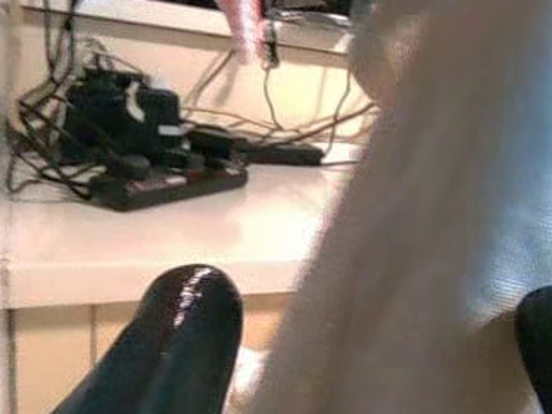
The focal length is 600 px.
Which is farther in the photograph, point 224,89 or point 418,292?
point 224,89

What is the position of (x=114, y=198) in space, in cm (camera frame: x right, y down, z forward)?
(-17.2, -0.8, 66.1)

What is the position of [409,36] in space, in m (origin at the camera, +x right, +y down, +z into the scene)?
(0.025, -0.032, 0.112)

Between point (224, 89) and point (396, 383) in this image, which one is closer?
point (396, 383)

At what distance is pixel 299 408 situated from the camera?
0.104 meters

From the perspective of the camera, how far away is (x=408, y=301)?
10.0 centimetres

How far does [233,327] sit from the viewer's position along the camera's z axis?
96 mm

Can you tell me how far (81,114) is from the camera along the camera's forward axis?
80.6 cm

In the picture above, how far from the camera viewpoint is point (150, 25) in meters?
0.941

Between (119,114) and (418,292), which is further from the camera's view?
(119,114)

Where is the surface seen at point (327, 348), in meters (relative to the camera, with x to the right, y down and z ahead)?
(0.009, 0.025, 0.105)

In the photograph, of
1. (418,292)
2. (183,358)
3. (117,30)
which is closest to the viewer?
(183,358)

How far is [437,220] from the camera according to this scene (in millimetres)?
103

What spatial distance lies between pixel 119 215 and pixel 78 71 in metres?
0.363

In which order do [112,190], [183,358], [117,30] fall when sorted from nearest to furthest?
1. [183,358]
2. [112,190]
3. [117,30]

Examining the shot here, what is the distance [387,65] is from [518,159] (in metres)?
0.033

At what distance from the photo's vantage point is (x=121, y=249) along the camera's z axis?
0.534 m

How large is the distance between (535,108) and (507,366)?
4.4cm

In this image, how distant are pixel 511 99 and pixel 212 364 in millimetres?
67

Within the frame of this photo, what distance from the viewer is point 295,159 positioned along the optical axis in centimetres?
94.5

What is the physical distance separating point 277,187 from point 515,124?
2.404ft

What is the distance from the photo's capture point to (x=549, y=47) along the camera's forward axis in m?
0.100

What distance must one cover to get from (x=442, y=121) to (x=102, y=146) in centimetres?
73.6
